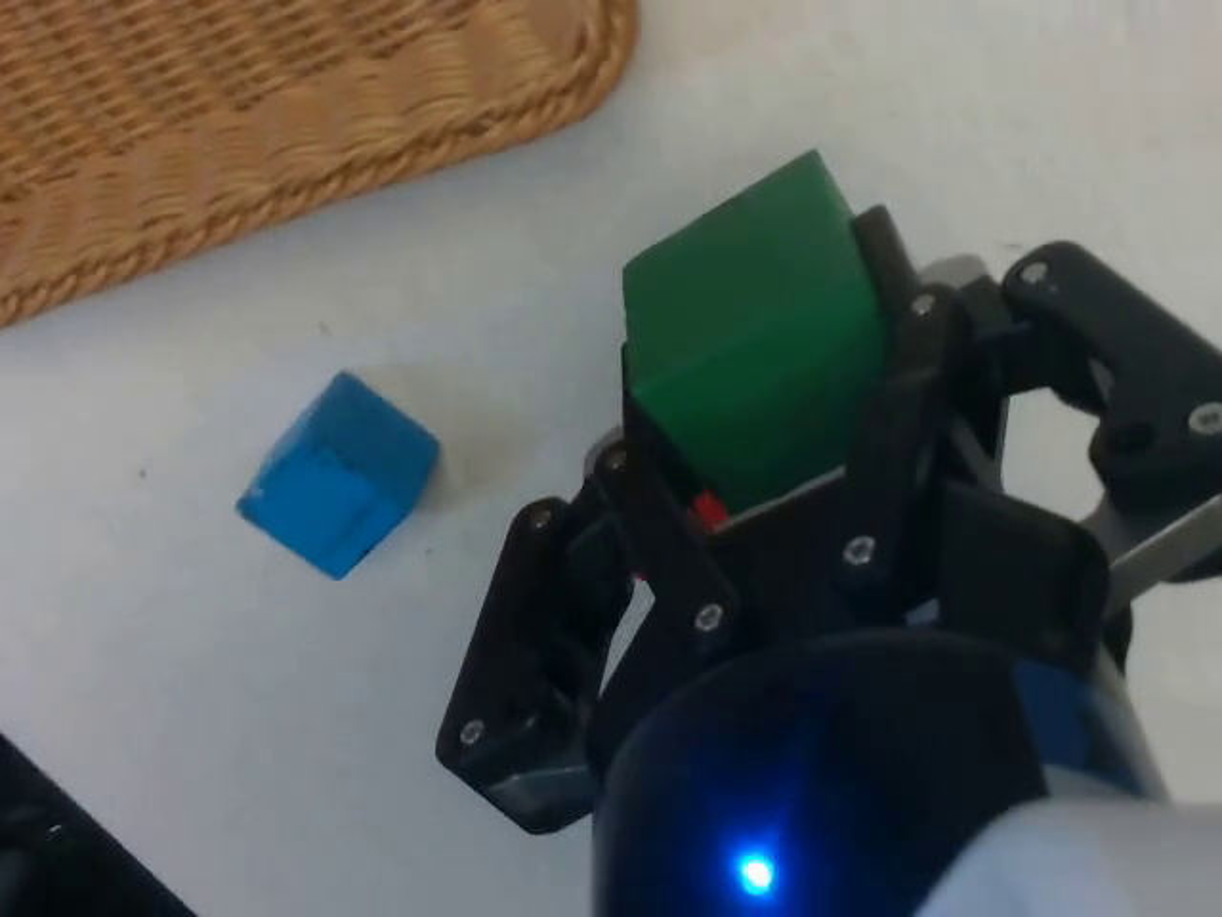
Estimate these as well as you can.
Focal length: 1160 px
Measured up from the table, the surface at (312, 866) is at 0.0 centimetres.
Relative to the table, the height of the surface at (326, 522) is 4.9 centimetres.
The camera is 39.0 centimetres above the table.
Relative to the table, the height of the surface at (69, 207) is 3.0 centimetres.
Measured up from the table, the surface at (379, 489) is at 4.8 centimetres.
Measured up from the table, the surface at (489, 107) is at 6.4 centimetres.
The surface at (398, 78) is 2.7 centimetres above the table.
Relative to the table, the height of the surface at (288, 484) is 4.9 centimetres.
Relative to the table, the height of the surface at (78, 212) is 3.7 centimetres.
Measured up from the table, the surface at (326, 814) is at 0.0 centimetres.
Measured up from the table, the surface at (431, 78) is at 3.4 centimetres.
